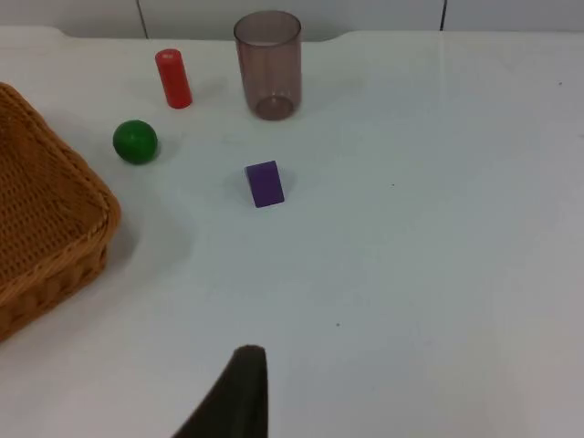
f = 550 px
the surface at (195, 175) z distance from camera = 0.58 metres
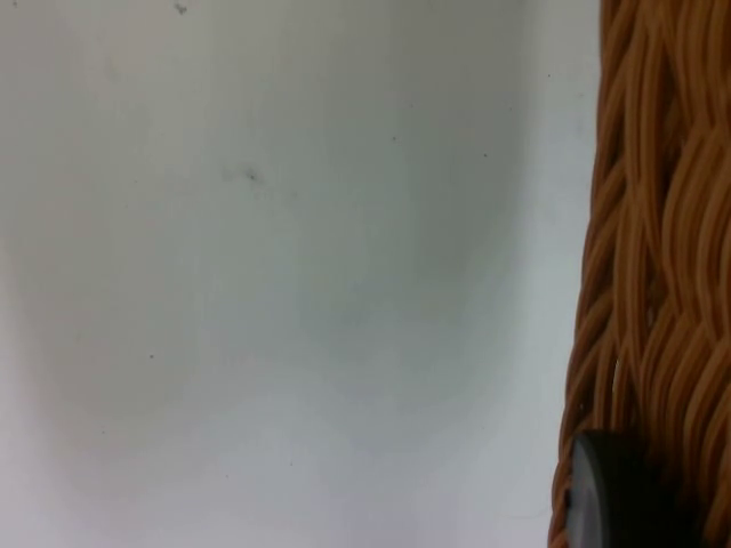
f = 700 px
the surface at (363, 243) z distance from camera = 0.28 metres
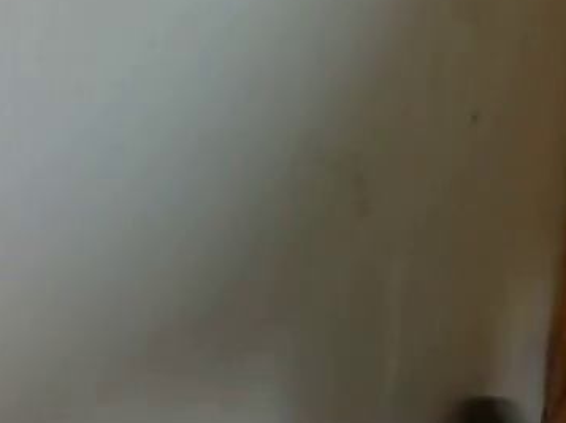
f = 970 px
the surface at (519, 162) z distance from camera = 0.12 metres
